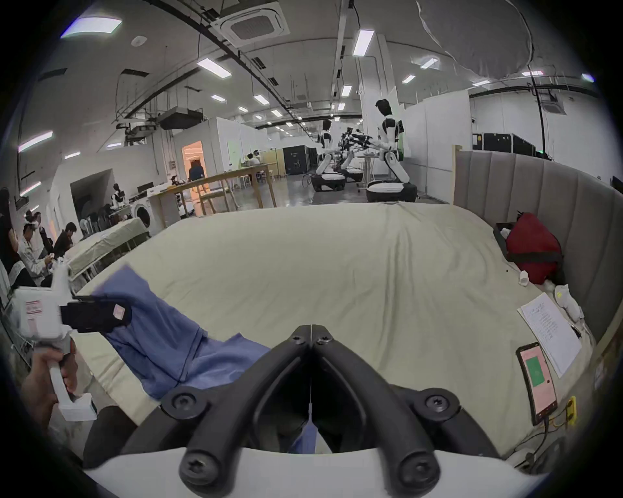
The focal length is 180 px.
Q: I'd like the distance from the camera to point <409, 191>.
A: About 211.8 cm
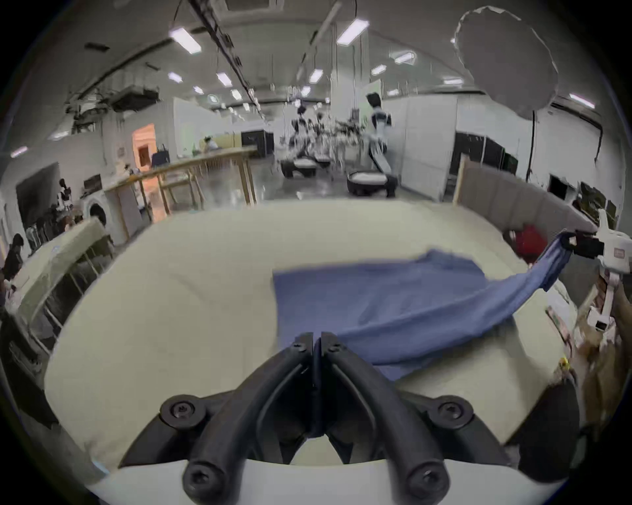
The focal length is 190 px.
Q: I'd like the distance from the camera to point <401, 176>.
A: About 303.2 cm
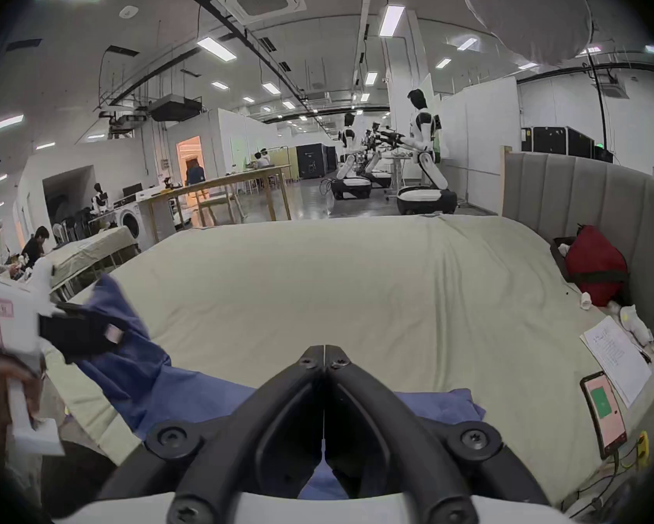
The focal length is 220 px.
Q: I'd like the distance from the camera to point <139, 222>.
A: About 198.8 cm
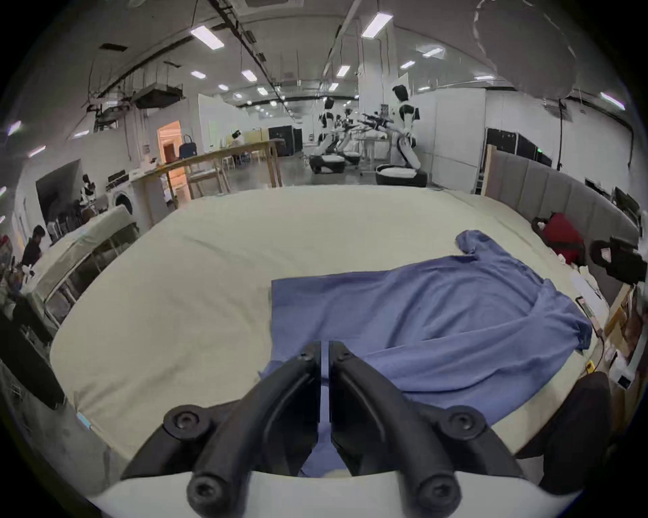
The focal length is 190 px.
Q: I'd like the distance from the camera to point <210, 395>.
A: About 17.4 cm
